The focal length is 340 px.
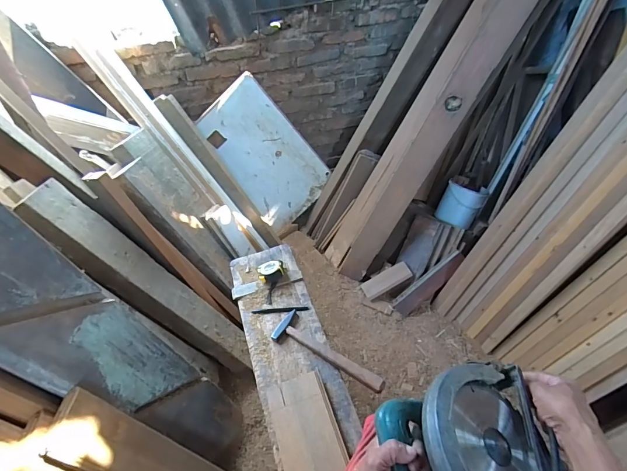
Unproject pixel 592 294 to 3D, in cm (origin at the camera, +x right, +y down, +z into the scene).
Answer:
(88.2, 18.7, 109.0)

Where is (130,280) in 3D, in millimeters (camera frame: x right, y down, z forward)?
(-509, 124, 958)

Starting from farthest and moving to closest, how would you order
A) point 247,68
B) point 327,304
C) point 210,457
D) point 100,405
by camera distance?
point 327,304
point 247,68
point 210,457
point 100,405

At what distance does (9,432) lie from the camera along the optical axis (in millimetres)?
591

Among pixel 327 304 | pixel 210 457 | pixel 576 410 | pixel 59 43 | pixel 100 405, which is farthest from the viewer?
pixel 327 304

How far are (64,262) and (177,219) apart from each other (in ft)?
1.71

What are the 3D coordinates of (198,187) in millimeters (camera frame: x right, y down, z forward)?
(-445, -184, 1330)

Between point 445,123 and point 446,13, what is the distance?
390 mm

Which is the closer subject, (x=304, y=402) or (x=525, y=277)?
(x=304, y=402)

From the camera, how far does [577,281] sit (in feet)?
3.69

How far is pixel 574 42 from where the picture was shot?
115.4 centimetres

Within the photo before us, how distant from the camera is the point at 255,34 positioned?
1.27 meters

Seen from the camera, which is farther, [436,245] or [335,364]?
[436,245]

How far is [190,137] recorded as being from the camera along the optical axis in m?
1.32

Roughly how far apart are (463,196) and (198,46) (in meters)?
1.20

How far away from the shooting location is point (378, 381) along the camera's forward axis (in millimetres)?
730

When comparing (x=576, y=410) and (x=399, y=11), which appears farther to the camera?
(x=399, y=11)

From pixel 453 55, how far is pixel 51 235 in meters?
1.36

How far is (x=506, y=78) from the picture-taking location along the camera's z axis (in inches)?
55.86

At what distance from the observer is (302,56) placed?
4.673ft

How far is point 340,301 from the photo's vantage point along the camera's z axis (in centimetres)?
154.1

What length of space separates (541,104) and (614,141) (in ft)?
1.34

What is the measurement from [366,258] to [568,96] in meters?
0.97
